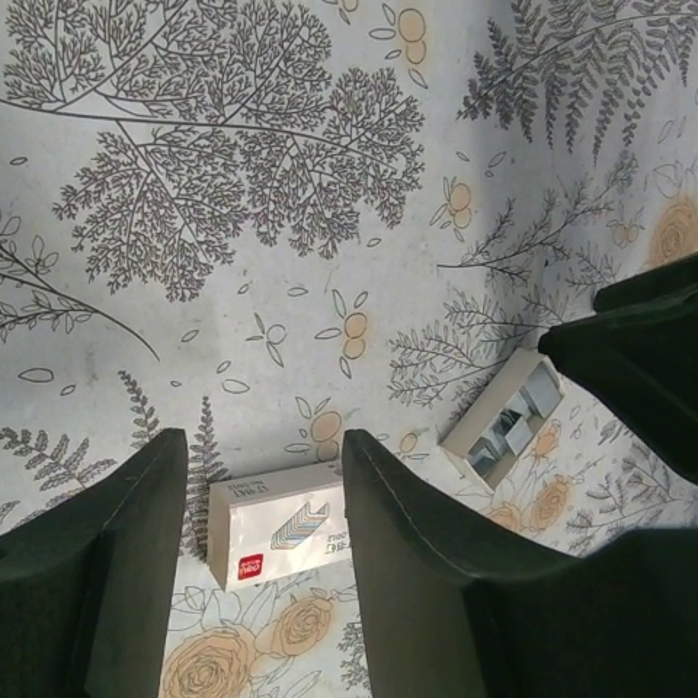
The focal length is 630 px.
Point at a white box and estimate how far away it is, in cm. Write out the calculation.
Location: (279, 534)
Edges: (266, 475), (284, 575)
Apparent size = sqrt((284 - 266)**2 + (575 - 475)**2) = 102 px
Physical size ~ 3.4 cm
Distance from the camera = focal length * physical size / apparent size = 630 * 3.4 / 102 = 21.0 cm
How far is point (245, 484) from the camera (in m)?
0.20
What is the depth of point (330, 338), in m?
0.21
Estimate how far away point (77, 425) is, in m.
0.17
